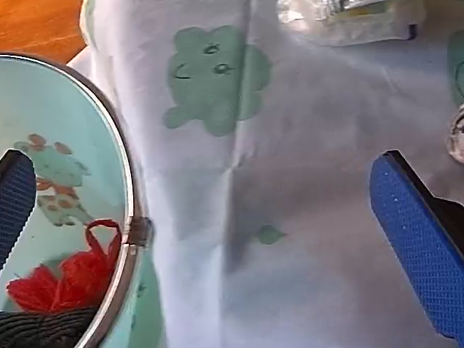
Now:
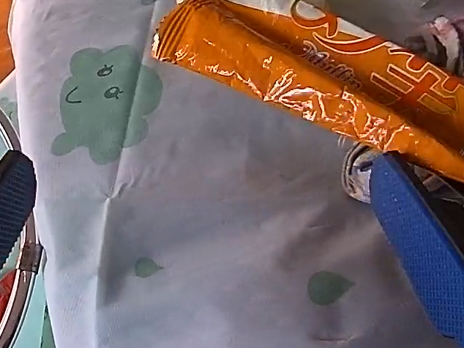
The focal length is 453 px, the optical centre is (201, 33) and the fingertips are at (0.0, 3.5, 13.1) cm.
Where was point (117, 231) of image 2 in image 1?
[239, 201]
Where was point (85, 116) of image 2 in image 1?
[196, 91]
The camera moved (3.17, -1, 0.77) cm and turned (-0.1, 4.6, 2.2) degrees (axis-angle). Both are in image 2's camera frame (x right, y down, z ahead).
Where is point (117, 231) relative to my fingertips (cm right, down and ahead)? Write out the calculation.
Match in image 1: (239, 201)
Lens distortion: too large to triangulate
Estimated depth ~ 14.1 cm
Right of the camera ~ -2.9 cm
Down from the camera ~ 6.7 cm
Offset = (right, down, depth) - fingertips = (-2.9, 6.7, 14.1) - (0.0, 3.5, 13.1) = (-2.9, 3.2, 1.0) cm
Between the fingers? no
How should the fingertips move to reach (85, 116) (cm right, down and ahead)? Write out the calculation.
Match in image 1: (196, 91)
Lens distortion: small
With the camera's turn undone = (196, 91) rotated by (0.1, -4.6, -2.2) degrees = (162, 91)
Parallax in x = 162 - 85 = 77 px
Pixels from centre = 162 - 201 = -39 px
Depth = (focal length * move right - pixels from centre * move ahead) / parallax = (453 * 3.17 - (-39) * 0.77) / 77 = (1436.01 - (-30.03)) / 77 = 1466.04 / 77 = 19.0 cm
Right of the camera ~ -5.1 cm
Down from the camera ~ 3.6 cm
Offset = (right, down, depth) - fingertips = (-5.1, 3.6, 19.0) - (0.0, 3.5, 13.1) = (-5.1, 0.1, 5.9) cm
Between the fingers? no
